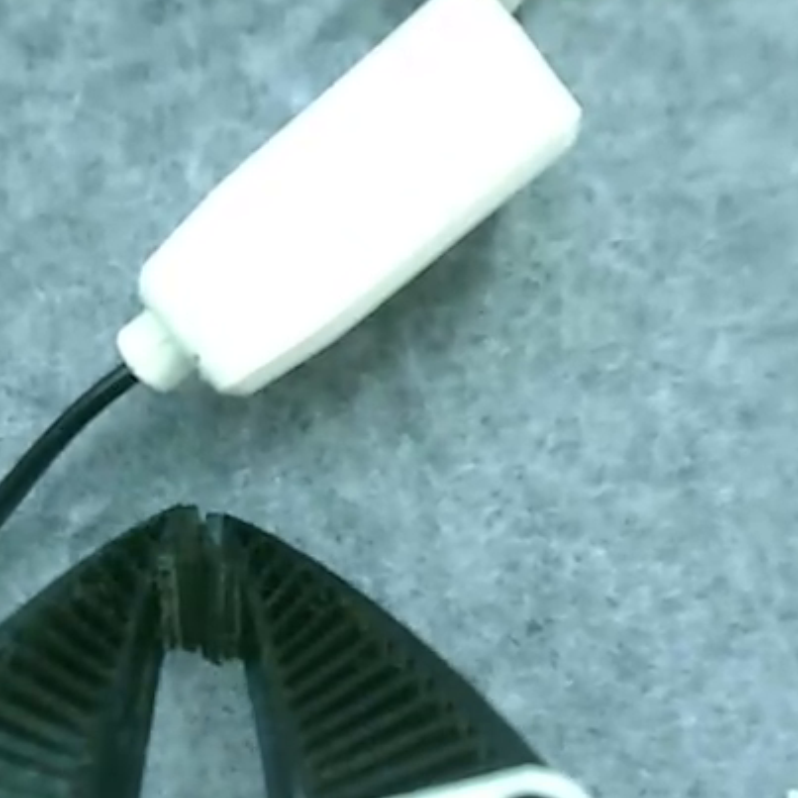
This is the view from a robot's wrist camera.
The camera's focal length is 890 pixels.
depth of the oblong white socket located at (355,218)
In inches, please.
3.8 in

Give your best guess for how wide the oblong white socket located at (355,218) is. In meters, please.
0.021 m

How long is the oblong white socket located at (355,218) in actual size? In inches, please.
2.2 in

